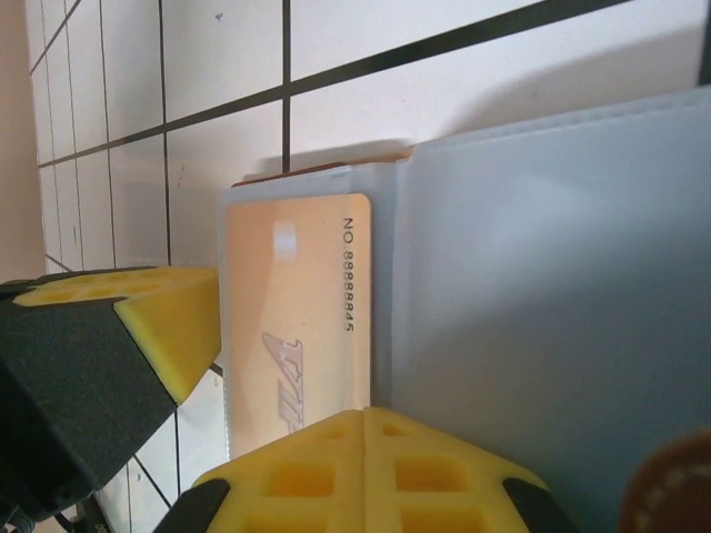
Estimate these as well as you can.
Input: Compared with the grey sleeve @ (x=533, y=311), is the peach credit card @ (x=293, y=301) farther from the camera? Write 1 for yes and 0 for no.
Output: 1
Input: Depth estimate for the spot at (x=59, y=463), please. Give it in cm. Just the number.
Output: 12.2
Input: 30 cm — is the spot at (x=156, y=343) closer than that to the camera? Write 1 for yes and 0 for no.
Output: 1
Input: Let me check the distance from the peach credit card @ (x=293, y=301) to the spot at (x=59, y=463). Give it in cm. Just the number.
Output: 8.4
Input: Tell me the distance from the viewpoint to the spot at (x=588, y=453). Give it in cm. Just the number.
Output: 6.3
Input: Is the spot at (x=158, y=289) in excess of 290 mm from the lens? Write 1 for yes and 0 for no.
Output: 0
